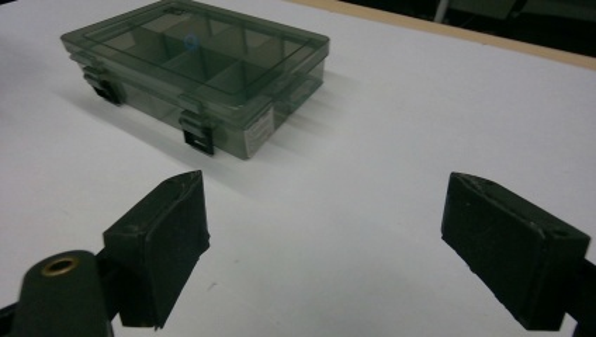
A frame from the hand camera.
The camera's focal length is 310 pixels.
Question: Need the farther of pixel [151, 322] and pixel [307, 236] from the camera.
A) pixel [307, 236] B) pixel [151, 322]
Answer: A)

Question: Next: pixel [494, 150] or pixel [326, 271], which is closer to the camera?
A) pixel [494, 150] B) pixel [326, 271]
Answer: B)

Question: Which is the far one, pixel [437, 58] or pixel [284, 93]?
A) pixel [437, 58] B) pixel [284, 93]
Answer: A)

Question: Pixel [543, 90] — depth?
A) 1181 millimetres B) 595 millimetres C) 299 millimetres
Answer: C)

Question: I need the actual distance from pixel [543, 90] to pixel [151, 322], not the on-screen one.
A) 791 millimetres B) 179 millimetres C) 377 millimetres
Answer: C)

